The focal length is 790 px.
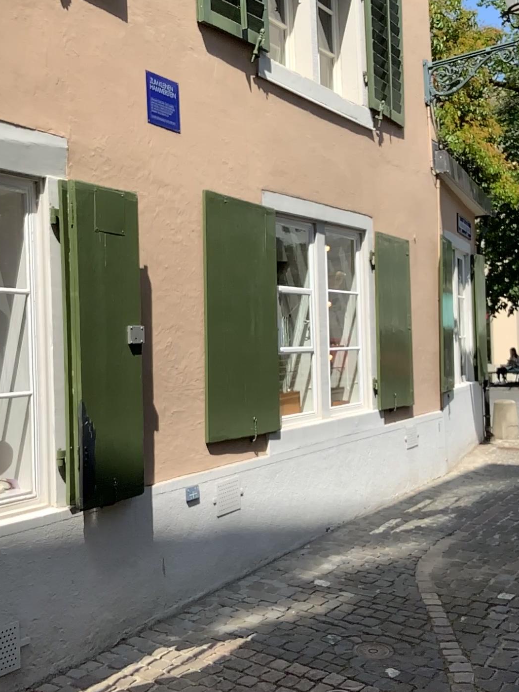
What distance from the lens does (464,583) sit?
455 centimetres

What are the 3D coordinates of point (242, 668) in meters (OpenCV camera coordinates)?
(-0.07, 1.43, 3.55)

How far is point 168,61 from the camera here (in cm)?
443

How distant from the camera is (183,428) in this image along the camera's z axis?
4.46 m

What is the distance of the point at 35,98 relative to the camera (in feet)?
11.8

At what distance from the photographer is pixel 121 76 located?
4.07 meters

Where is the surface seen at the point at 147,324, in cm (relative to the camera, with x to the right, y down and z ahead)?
(-59, -11, 417)

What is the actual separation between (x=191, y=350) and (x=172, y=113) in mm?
1326

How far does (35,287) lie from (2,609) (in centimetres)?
140

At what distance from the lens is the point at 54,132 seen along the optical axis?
367 centimetres

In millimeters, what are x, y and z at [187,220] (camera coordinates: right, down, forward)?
(-409, -714, 4513)

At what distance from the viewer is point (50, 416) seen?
365 cm

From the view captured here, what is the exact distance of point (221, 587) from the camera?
4615 millimetres

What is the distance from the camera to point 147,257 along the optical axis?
13.8ft

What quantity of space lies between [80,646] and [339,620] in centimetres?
130
